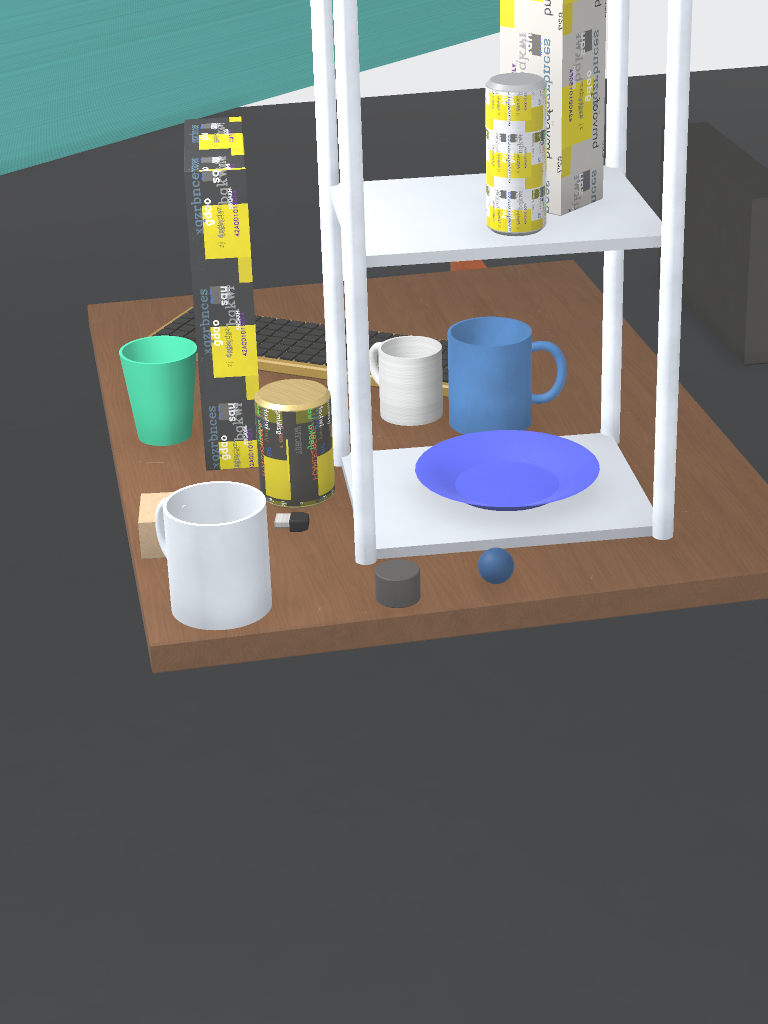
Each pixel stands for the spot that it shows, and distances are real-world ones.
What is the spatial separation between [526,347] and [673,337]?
309 millimetres

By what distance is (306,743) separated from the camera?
3061mm

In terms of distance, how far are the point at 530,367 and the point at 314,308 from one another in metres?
0.450

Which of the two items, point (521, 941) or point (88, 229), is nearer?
point (521, 941)

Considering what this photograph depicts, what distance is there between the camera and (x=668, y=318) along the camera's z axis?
181.0 cm

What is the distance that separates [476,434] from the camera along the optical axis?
2059mm

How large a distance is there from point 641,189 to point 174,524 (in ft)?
13.017

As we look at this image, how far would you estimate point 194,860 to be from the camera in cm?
280.1

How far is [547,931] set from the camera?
2638 millimetres

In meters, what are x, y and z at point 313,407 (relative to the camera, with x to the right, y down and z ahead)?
(-0.067, -0.100, 1.944)

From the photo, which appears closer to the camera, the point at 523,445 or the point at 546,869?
the point at 523,445

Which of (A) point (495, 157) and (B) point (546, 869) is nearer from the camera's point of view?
(A) point (495, 157)

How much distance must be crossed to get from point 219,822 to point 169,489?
3.155ft

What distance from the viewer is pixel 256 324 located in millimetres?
2402

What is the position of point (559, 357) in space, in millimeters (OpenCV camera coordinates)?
(183, -161, 2131)

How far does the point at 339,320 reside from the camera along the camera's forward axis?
2007 millimetres

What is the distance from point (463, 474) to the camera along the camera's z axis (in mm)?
2014
